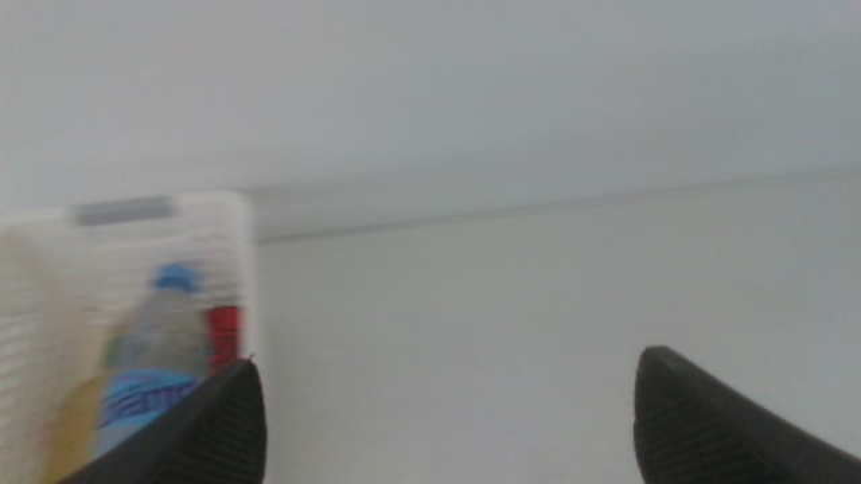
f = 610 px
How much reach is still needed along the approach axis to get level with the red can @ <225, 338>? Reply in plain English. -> Approx. 13.9 inches.
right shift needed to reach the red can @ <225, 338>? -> nope
